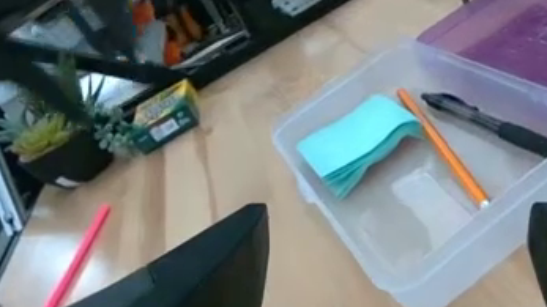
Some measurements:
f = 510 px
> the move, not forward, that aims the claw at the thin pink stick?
24.4 cm left, 19.8 cm down
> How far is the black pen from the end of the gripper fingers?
19.5 cm
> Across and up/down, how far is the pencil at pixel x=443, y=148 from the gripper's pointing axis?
4.7 cm right, 6.3 cm down
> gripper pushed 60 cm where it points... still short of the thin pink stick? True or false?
false
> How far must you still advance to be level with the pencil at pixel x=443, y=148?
19.5 cm
